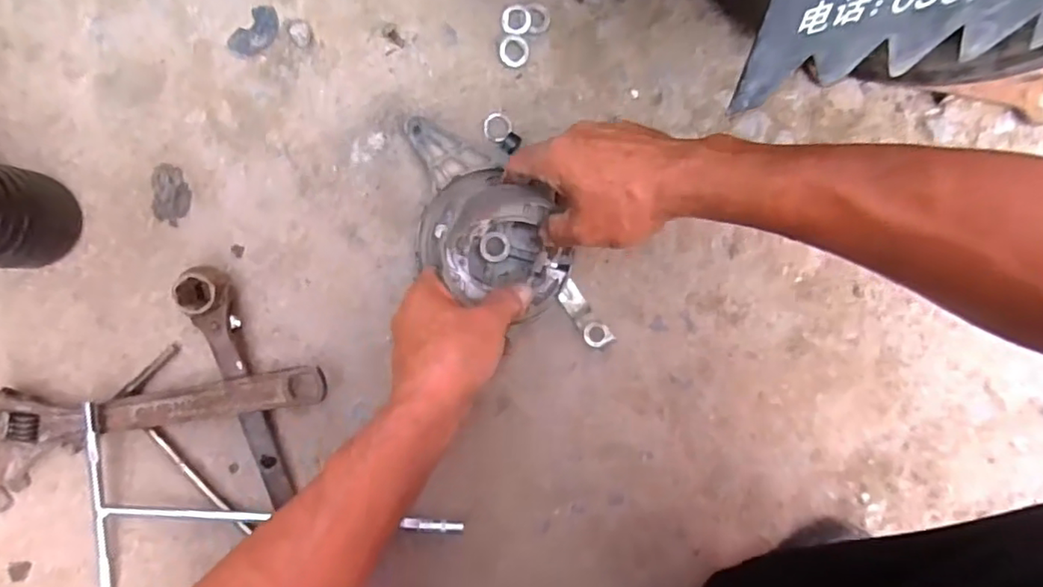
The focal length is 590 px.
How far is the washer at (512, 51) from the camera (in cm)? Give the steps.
Endpoints: (514, 34), (514, 69)
True span ≈ 2.9 cm
Span in pixels = 69 - 34 = 35 px
Depth = focal length * true span / span in pixels = 590 * 2.9 / 35 = 48.9 cm
